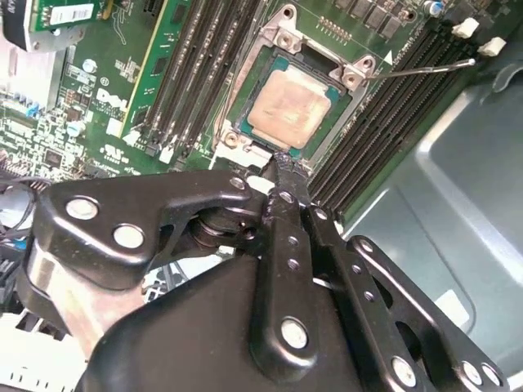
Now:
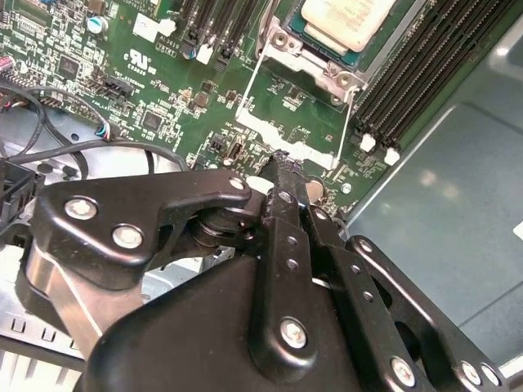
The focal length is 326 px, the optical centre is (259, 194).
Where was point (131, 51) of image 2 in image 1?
[106, 145]
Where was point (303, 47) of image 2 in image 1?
[252, 144]
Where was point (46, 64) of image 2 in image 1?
[34, 156]
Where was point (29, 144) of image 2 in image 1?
[22, 219]
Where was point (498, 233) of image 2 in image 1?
hidden
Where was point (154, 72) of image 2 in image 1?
[126, 161]
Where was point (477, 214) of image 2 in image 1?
hidden
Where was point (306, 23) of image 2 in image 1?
[253, 127]
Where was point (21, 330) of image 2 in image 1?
[18, 380]
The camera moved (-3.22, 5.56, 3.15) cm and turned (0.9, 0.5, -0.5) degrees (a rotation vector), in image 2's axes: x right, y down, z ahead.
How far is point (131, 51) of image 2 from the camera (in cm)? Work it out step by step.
In image 1: (106, 145)
Lens distortion: small
Without the rotation = (106, 145) rotated by (-0.9, -0.5, 0.5) degrees = (103, 149)
Disparity in y = 149 - 51 = 98 px
Pixels from centre = 149 - 194 = -45 px
Depth = (focal length * move down - pixels from centre * move ahead) / disparity = (326 * 5.56 - (-45) * 3.15) / 98 = (1812.56 - (-141.75)) / 98 = 1954.31 / 98 = 19.9 cm
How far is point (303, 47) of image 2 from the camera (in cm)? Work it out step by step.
In image 1: (252, 144)
Lens distortion: small
Without the rotation = (252, 144) rotated by (-0.9, -0.5, 0.5) degrees = (250, 149)
Disparity in y = 149 - 47 = 102 px
Pixels from centre = 149 - 194 = -45 px
Depth = (focal length * move down - pixels from centre * move ahead) / disparity = (326 * 5.56 - (-45) * 3.15) / 102 = (1812.56 - (-141.75)) / 102 = 1954.31 / 102 = 19.2 cm
